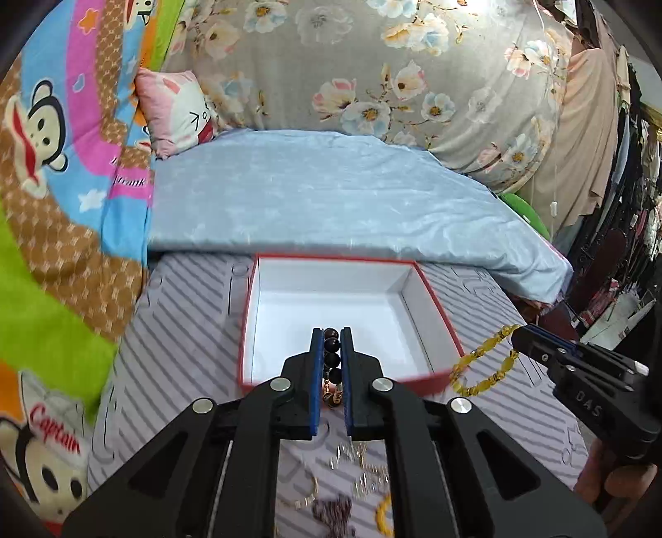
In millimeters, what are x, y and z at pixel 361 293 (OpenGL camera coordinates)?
(47, -38, -390)

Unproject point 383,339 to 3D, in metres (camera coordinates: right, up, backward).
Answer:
(0.070, -0.094, -0.326)

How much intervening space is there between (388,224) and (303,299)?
25.3 centimetres

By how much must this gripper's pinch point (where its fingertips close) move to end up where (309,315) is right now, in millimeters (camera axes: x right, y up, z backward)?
(-30, -28, -210)

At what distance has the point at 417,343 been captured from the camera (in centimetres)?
32.9

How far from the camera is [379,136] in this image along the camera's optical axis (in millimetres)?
1076

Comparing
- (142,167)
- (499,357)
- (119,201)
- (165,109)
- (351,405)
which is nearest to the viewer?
(351,405)

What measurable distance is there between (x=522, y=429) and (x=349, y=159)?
0.908 meters

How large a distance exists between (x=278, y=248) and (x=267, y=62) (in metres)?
0.883

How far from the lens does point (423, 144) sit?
109.8cm

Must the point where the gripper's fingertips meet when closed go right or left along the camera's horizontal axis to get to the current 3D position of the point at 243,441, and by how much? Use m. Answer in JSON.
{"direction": "left", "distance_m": 0.020}

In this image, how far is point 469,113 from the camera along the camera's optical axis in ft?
3.020

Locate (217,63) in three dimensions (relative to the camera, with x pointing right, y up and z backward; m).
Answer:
(-0.465, 0.842, -0.708)

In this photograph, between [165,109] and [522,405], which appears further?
[165,109]

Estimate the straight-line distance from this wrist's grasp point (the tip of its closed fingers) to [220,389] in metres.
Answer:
0.186

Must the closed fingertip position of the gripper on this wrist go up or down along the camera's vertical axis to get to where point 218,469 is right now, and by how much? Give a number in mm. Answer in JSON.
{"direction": "down", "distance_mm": 17}

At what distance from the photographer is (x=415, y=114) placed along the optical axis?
3.188ft

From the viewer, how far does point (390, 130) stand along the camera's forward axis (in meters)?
1.052

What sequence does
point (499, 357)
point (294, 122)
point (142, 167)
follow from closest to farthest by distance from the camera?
1. point (499, 357)
2. point (142, 167)
3. point (294, 122)

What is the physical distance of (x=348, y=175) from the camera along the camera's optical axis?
717 mm

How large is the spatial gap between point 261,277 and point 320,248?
0.117m

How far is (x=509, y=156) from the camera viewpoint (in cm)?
94.4

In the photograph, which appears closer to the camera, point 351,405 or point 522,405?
point 351,405

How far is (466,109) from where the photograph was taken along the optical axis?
0.914m

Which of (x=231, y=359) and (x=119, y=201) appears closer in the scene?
(x=231, y=359)

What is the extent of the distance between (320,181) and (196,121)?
560 millimetres

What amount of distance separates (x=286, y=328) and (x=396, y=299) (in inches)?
7.09
